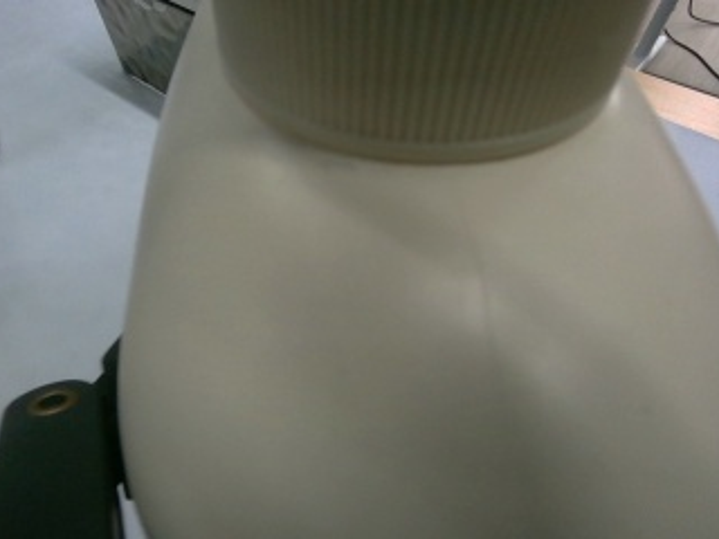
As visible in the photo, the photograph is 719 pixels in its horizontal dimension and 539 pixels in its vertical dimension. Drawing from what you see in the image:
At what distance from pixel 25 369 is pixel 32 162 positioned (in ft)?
0.479

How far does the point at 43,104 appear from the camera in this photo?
0.326m

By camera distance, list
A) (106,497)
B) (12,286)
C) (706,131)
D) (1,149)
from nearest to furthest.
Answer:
1. (106,497)
2. (12,286)
3. (1,149)
4. (706,131)

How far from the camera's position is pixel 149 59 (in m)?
0.314

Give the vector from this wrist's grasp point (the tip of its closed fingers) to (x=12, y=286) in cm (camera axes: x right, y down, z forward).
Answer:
(-18.2, 0.0, 12.8)

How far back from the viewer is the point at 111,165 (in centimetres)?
29.3

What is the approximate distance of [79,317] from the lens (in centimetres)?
23.1

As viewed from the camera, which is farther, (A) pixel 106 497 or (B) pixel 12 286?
(B) pixel 12 286

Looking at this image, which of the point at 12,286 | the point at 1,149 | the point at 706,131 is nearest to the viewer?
the point at 12,286

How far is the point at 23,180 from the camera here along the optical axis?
0.930 ft

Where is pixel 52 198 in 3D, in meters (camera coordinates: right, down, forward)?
(-0.179, -0.041, 0.276)

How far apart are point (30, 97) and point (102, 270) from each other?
6.93 inches

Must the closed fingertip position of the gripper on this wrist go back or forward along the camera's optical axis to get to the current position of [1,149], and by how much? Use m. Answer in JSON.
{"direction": "forward", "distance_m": 0.187}

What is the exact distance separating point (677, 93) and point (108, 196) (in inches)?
16.31

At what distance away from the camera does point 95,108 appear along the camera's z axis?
32.4 cm

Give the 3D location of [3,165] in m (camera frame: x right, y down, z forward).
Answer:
(-0.221, -0.065, 0.291)

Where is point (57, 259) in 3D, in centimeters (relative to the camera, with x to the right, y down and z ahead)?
(-16.0, -0.5, 25.1)

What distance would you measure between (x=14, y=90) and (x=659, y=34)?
171.4cm

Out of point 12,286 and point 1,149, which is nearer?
point 12,286

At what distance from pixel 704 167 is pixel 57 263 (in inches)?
14.99

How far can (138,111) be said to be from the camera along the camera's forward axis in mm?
324

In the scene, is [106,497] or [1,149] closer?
[106,497]

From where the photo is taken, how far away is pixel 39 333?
22.6cm

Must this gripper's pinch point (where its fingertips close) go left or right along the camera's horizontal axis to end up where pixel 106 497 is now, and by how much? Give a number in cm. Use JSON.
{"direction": "left", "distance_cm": 3.3}

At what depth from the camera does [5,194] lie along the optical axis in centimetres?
27.7

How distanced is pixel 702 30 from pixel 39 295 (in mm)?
2085

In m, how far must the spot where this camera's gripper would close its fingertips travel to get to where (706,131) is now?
0.354
